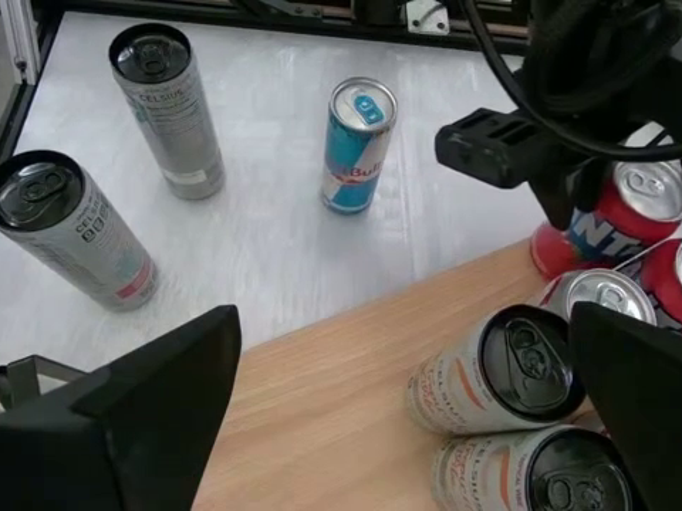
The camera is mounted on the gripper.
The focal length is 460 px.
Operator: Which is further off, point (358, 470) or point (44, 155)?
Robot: Point (358, 470), it's more distant.
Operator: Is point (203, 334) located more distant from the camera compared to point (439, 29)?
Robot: nope
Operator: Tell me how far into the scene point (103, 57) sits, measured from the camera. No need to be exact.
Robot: Point (103, 57) sits about 510 millimetres away.
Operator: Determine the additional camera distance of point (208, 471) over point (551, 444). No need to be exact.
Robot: Close to 120 millimetres.
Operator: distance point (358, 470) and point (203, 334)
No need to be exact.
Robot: About 277 millimetres.
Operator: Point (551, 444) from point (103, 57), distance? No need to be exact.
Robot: Straight line: 559 millimetres.
